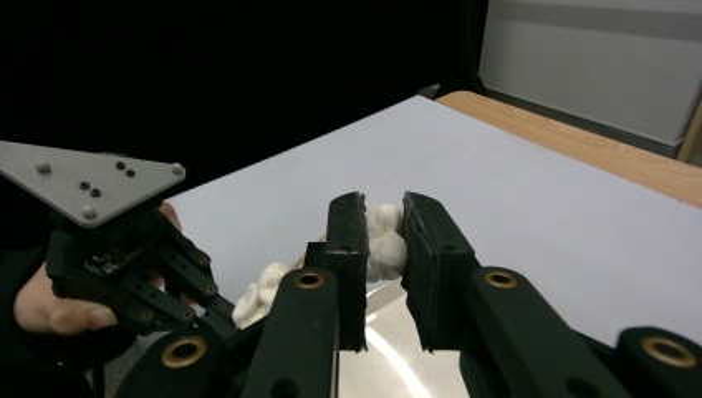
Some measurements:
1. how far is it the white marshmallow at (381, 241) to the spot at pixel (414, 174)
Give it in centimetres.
around 37.3 centimetres
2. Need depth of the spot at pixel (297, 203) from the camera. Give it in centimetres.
around 45.8 centimetres
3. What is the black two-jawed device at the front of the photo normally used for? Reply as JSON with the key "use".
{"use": "gripping and holding objects"}
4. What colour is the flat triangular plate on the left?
Silver grey
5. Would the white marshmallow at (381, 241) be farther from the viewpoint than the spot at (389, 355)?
no
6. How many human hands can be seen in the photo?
There is one human hand visible.
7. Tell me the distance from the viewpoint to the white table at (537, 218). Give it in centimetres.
around 36.0 centimetres
